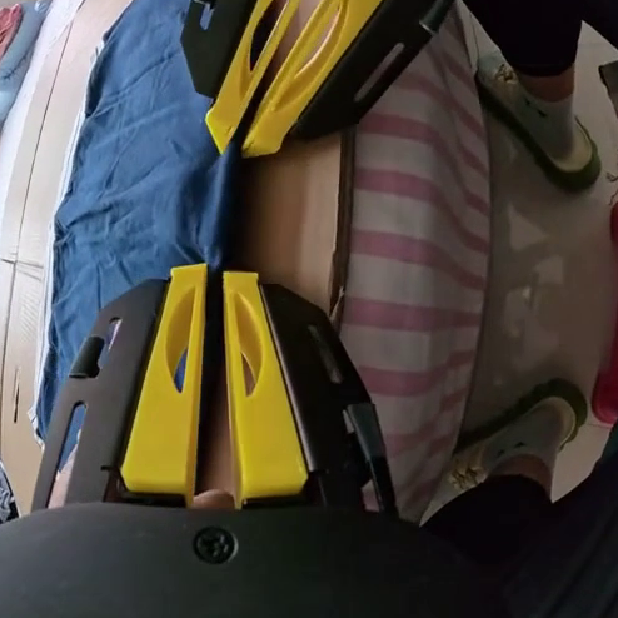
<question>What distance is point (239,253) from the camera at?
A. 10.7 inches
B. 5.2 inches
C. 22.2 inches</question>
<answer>A</answer>
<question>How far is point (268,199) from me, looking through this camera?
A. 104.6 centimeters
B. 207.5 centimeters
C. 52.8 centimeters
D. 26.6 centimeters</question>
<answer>D</answer>
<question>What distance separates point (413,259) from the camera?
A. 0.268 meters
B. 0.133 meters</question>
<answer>A</answer>
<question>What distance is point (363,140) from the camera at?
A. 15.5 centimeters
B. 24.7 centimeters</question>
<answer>B</answer>
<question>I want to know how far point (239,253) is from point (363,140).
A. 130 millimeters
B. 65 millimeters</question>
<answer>A</answer>
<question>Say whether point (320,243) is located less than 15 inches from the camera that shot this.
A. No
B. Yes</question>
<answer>B</answer>
